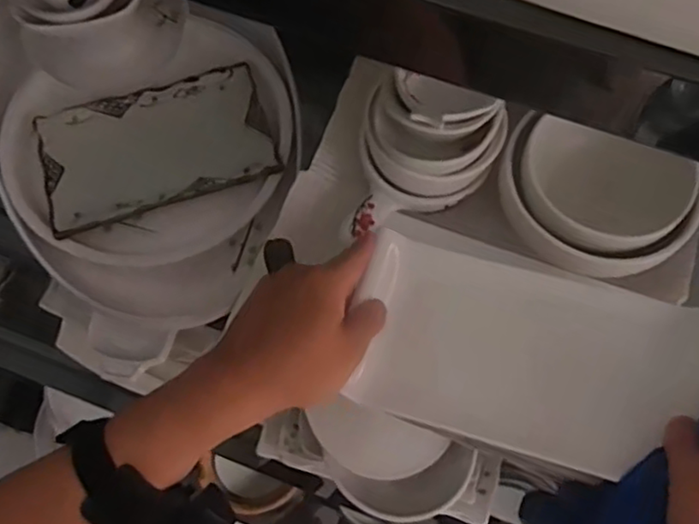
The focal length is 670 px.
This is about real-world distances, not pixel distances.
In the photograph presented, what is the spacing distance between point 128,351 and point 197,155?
0.300 metres

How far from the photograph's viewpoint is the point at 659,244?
49.9cm

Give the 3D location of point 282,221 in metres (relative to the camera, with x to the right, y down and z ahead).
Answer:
(-0.055, -0.033, 0.549)

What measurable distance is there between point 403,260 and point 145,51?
365 millimetres

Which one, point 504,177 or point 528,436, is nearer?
point 528,436

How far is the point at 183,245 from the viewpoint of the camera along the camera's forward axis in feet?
1.908

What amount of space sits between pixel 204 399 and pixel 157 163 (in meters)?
0.280

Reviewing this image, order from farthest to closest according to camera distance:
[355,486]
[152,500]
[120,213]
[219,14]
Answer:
[355,486], [219,14], [120,213], [152,500]

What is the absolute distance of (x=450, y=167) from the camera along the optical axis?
0.509 m

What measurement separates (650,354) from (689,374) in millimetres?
26

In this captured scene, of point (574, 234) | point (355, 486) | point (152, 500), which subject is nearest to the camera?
point (152, 500)

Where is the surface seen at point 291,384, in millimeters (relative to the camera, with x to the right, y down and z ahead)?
(-35, 74, 404)

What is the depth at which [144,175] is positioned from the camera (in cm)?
60.0

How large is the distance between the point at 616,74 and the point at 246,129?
40.2 cm

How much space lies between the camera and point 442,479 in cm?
77.8

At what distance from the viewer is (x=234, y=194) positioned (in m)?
0.587

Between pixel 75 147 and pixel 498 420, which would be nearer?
pixel 498 420

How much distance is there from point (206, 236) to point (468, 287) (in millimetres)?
239

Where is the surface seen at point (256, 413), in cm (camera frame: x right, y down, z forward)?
(-5.6, 9.1, 40.2)

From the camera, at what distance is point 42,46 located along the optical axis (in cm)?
63.3

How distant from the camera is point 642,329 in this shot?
44.7cm

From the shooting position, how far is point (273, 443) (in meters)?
0.859

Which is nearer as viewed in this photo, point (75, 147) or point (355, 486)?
point (75, 147)
